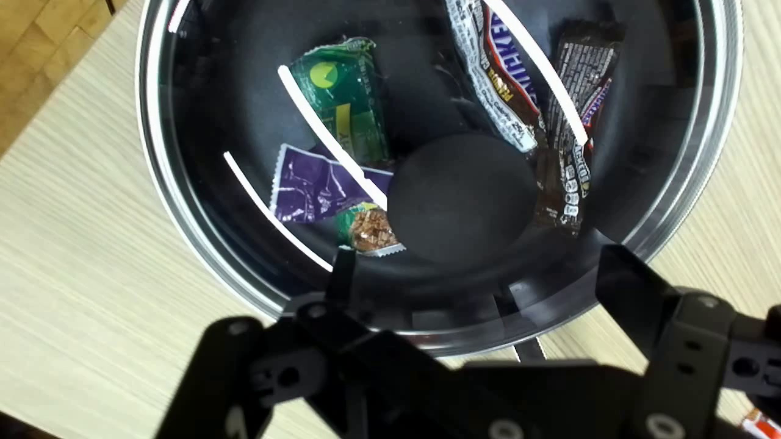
| camera-to-lid at [310, 121] distance (inches) | 10 |
| true width of the purple wrapper at [315, 189] (inches) | 2 |
| straight-line distance the purple wrapper at [315, 189] to the lid at [310, 121] (inches) | 2 |
